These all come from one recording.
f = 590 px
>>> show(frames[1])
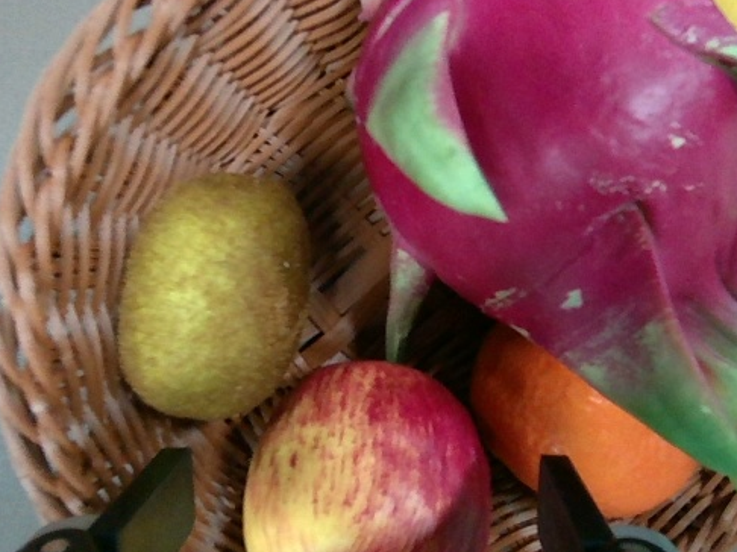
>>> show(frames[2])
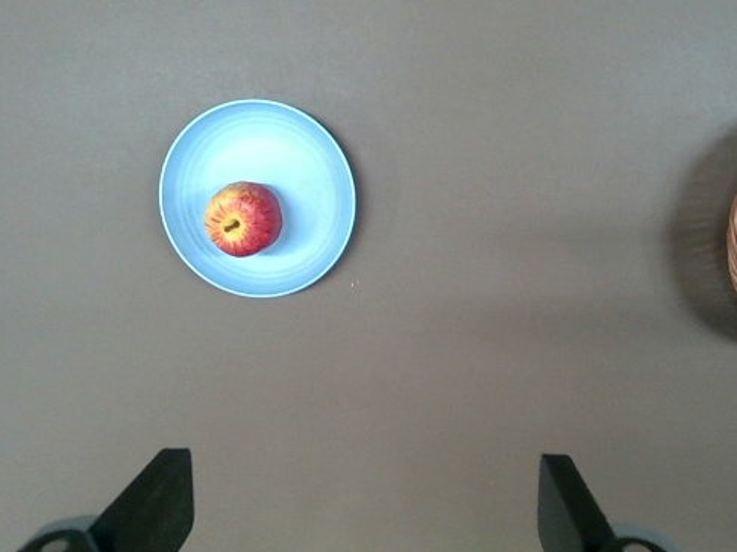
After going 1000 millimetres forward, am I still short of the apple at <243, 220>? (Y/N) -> N.
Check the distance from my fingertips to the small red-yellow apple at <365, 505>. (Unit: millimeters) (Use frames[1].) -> Approx. 19 millimetres.
